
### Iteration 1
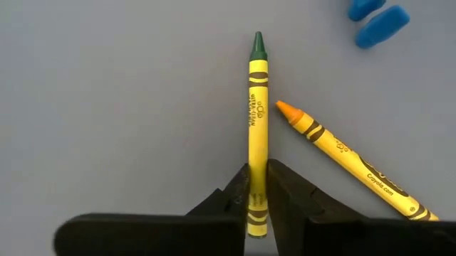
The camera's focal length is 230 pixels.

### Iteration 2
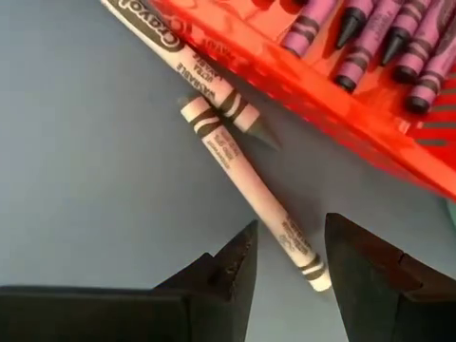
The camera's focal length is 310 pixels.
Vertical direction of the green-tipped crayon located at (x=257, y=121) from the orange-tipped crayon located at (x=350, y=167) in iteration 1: up
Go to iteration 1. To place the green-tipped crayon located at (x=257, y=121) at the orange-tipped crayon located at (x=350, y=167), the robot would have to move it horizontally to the right in the image.
